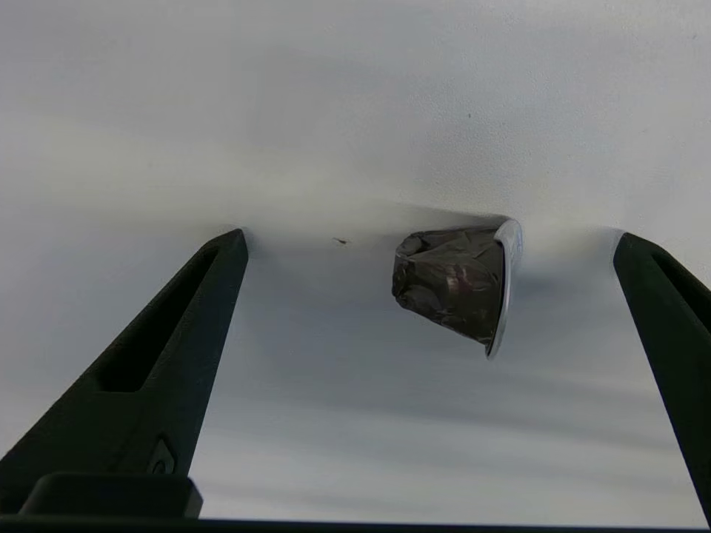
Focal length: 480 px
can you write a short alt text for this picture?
a small, crumpled brown capsule lies on its side on a pale surface between two dark gripper fingers.
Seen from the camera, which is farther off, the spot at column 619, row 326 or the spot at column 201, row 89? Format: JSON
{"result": "spot at column 619, row 326"}
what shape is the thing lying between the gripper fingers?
it's like a small cup or cone with the tip cut off, with a wider round rim at one end.
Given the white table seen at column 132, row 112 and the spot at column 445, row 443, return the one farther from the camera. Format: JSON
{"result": "spot at column 445, row 443"}
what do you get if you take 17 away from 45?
28
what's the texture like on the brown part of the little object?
wrinkled and crumpled
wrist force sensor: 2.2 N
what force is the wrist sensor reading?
2.2 N
